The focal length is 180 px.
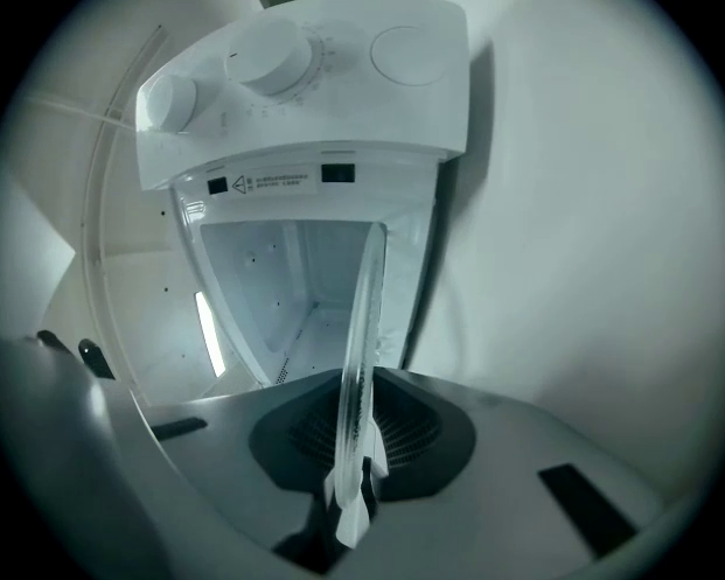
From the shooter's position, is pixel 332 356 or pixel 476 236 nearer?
pixel 476 236

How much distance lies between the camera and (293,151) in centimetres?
8.7

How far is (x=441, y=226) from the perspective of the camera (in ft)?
0.46

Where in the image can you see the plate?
(367, 320)

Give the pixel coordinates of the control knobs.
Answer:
(272, 57)

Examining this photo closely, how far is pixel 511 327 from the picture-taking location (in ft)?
0.20

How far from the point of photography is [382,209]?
0.11m

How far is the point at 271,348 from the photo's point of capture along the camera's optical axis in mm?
286

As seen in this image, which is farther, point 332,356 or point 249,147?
point 332,356

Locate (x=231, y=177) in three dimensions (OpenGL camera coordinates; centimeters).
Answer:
(-10.1, 8.6, -10.3)

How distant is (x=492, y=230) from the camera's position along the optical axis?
0.07 meters

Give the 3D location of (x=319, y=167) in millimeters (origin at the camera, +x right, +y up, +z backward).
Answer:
(-29, 80, -100)

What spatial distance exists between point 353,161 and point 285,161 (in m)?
0.05

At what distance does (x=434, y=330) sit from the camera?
0.15 metres

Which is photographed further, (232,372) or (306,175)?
(232,372)

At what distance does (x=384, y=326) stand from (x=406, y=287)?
0.05m

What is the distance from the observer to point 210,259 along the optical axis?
14.7cm

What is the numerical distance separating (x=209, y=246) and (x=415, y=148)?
0.20m

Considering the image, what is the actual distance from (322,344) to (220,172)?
14.41 inches
